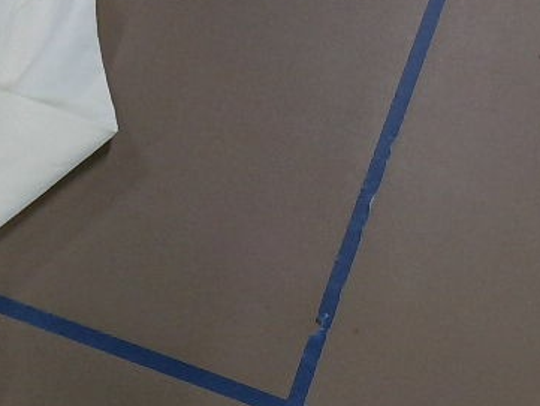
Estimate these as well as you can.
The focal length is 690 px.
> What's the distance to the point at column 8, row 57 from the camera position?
Roughly 43.3 cm.
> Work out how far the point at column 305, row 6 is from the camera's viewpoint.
Roughly 45.2 cm.
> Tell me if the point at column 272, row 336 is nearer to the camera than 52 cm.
Yep.
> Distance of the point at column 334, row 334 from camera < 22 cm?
Nope.
